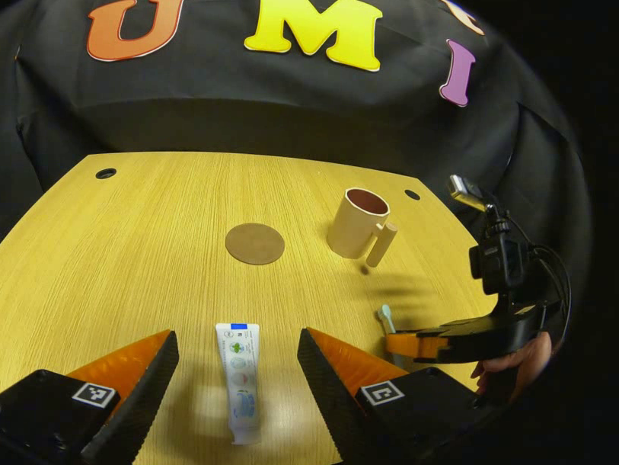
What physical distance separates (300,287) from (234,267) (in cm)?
9.2

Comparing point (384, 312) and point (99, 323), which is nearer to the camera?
point (99, 323)

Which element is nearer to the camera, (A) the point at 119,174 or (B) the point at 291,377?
(B) the point at 291,377

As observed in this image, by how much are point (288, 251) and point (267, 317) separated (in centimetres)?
12.7

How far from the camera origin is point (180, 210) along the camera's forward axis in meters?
0.367

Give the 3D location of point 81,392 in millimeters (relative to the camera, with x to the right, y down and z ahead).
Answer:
(-74, 66, 38)

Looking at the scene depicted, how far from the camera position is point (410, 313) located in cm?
32.6

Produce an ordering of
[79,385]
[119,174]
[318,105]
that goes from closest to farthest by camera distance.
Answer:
[79,385] < [119,174] < [318,105]

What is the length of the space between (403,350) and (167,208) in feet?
1.380

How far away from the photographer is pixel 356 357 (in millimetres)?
110

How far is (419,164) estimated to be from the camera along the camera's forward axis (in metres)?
0.750

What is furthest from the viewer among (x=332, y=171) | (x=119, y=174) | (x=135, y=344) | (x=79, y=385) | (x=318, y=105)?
(x=332, y=171)

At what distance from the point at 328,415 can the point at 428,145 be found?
2.740ft

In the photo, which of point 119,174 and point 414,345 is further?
point 119,174

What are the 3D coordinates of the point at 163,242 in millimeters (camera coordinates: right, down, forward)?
(-206, 16, 301)

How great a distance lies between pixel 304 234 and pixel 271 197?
0.400 feet

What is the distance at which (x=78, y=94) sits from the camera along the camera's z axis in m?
0.294

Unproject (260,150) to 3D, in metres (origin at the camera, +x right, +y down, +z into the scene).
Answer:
(-0.119, -0.249, 0.608)

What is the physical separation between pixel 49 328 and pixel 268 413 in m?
0.276

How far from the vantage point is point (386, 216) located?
0.337 metres

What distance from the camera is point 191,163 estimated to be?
503 mm

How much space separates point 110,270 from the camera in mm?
234

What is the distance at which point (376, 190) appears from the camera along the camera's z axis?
616 mm
